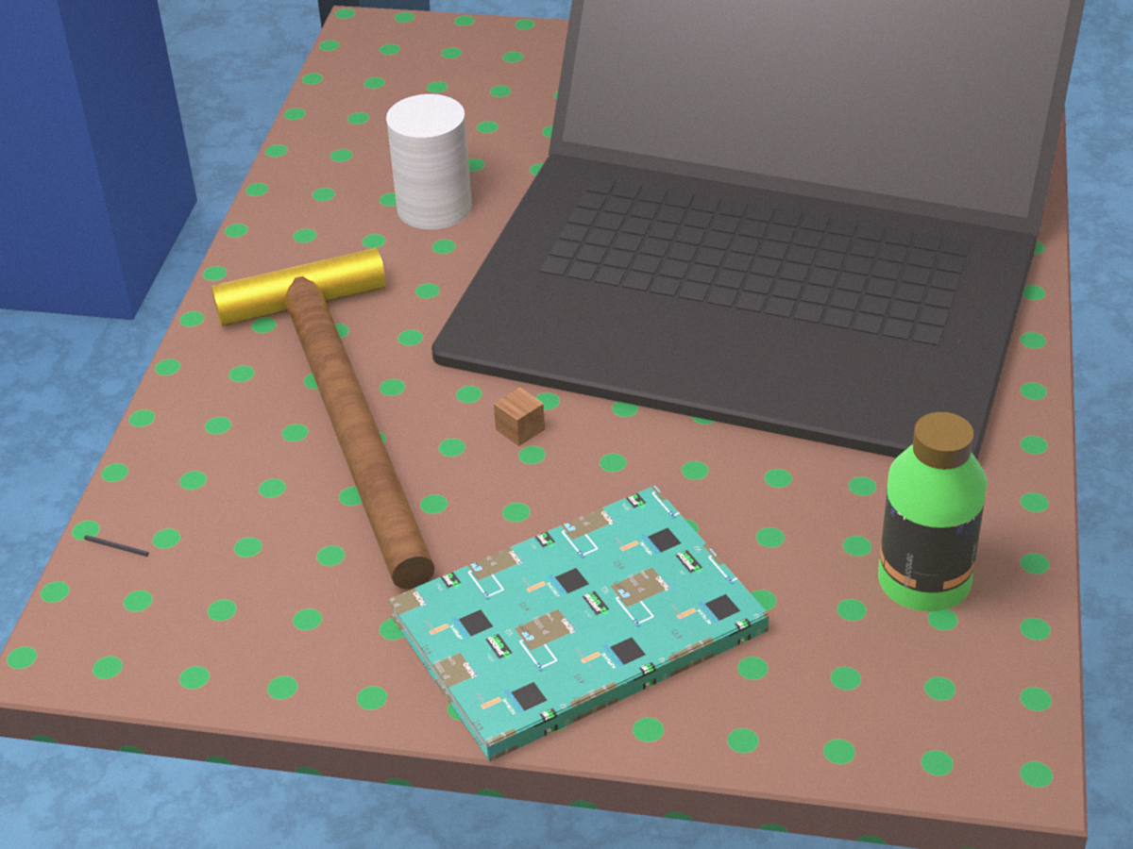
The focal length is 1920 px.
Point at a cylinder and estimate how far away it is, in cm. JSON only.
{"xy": [430, 160], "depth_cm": 128.2}
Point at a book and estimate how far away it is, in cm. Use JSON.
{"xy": [575, 620], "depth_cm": 103.0}
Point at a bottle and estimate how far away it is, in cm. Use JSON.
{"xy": [933, 516], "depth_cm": 99.5}
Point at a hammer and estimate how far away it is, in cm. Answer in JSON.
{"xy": [340, 390], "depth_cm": 115.9}
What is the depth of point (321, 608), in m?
1.06
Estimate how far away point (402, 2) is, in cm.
267.7
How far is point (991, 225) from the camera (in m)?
1.28
